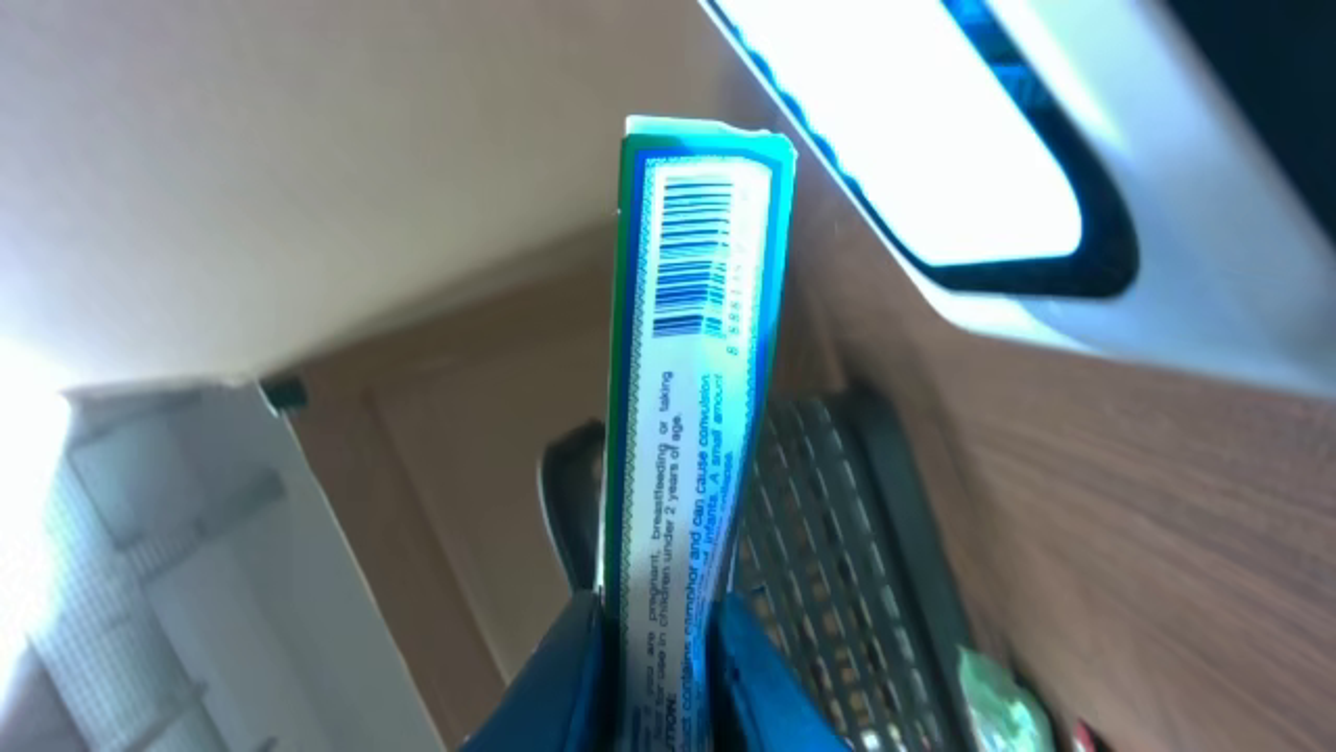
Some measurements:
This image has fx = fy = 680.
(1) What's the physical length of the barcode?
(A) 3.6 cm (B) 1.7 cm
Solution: B
